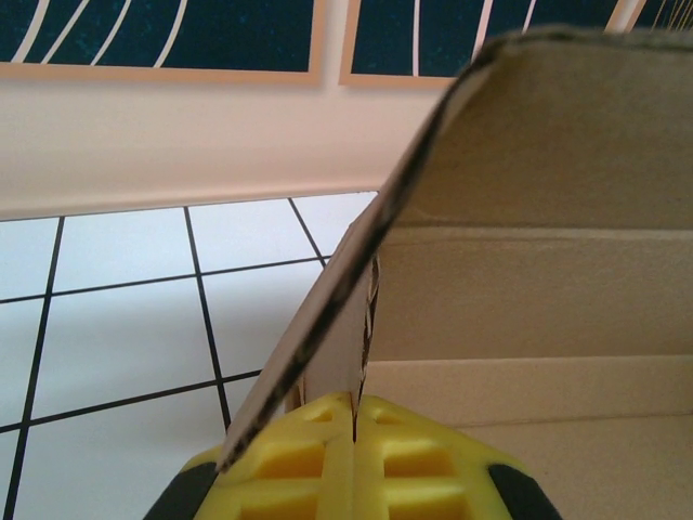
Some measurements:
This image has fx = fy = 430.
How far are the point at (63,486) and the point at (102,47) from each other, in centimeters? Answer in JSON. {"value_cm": 30.8}
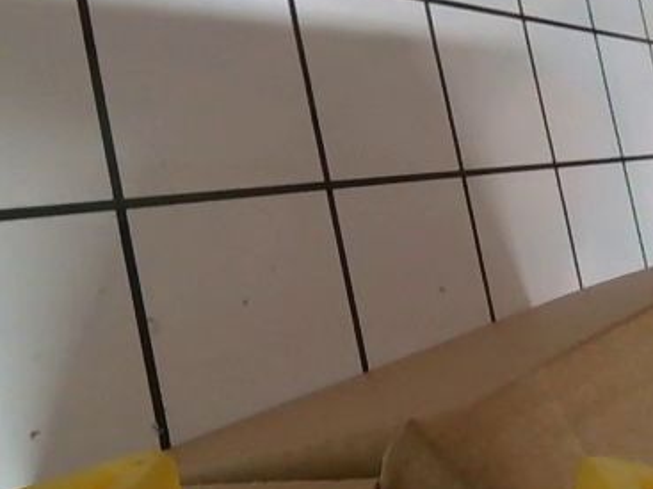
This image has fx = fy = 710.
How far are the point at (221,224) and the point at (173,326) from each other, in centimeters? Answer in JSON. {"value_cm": 4.4}
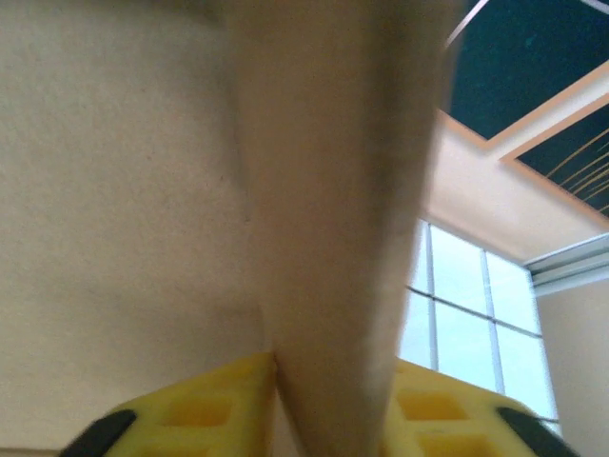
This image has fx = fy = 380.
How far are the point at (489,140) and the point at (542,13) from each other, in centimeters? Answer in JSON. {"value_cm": 12.8}
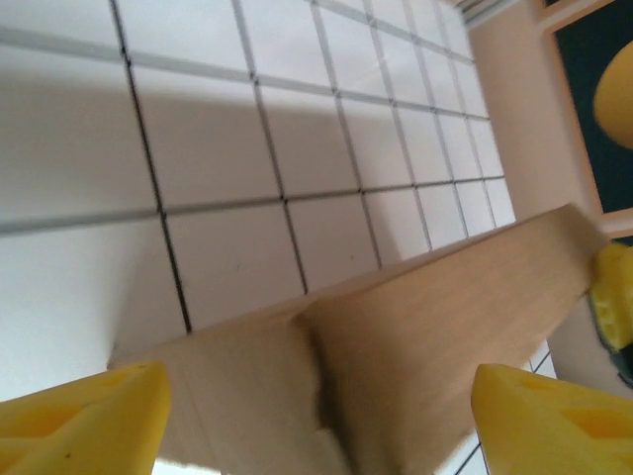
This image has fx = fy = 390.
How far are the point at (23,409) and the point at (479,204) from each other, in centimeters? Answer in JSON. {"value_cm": 57.7}
